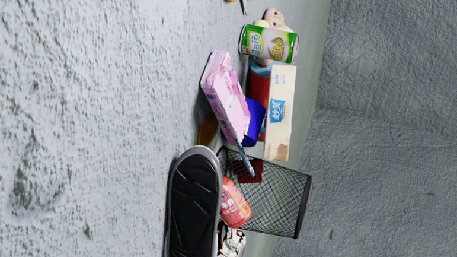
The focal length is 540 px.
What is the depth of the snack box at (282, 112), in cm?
122.2
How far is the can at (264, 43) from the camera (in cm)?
117.7
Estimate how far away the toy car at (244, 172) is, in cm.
140.4
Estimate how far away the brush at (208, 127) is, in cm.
106.7
